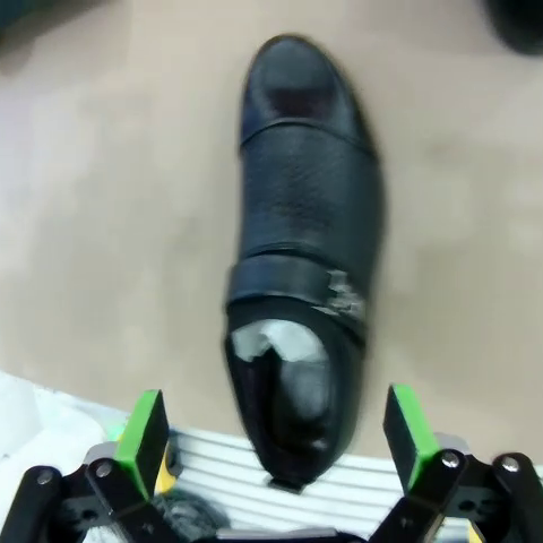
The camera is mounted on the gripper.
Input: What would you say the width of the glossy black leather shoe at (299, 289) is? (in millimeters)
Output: roughly 74mm
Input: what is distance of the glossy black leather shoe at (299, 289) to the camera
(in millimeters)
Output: roughly 194mm
